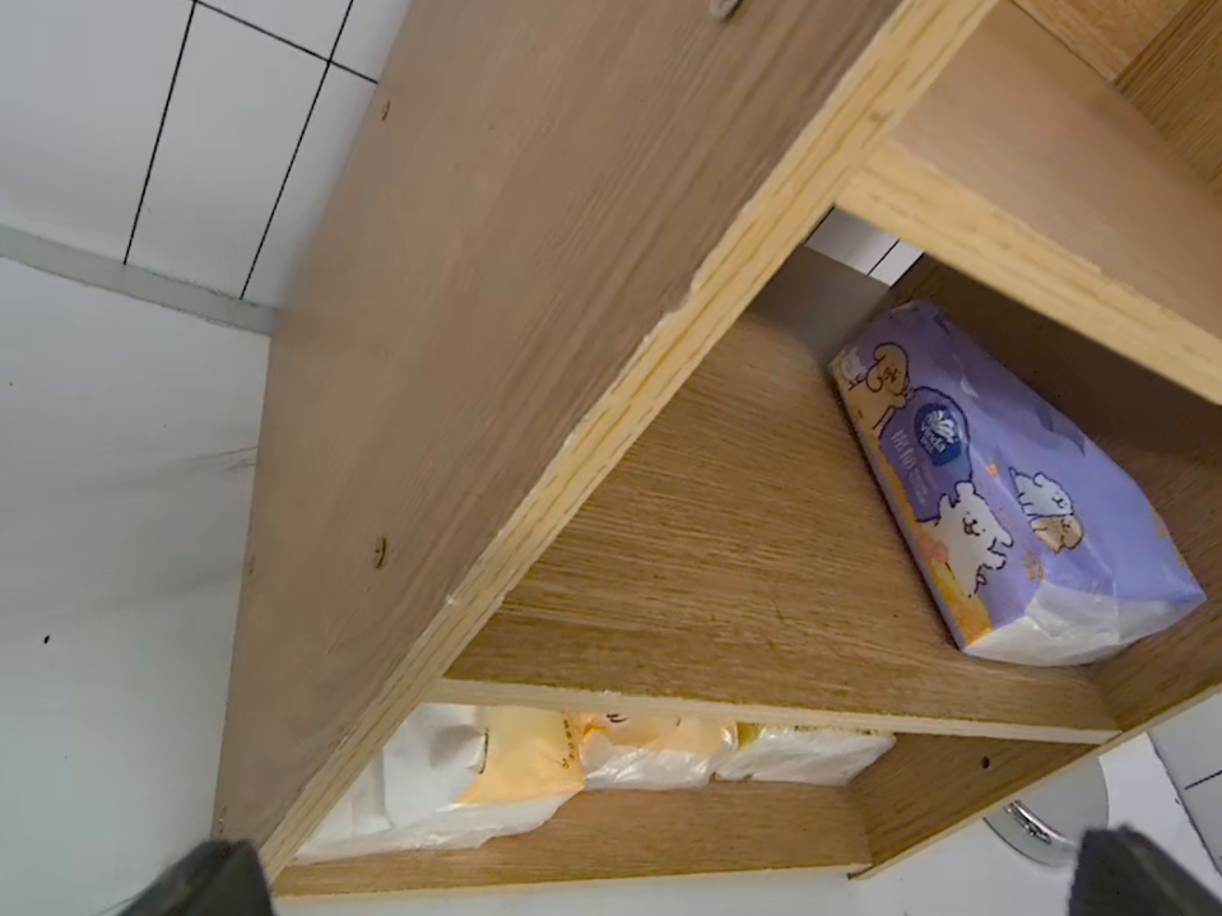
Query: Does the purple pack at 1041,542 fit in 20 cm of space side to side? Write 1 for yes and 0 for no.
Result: 1
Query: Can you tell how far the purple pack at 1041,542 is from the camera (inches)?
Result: 12.1 in
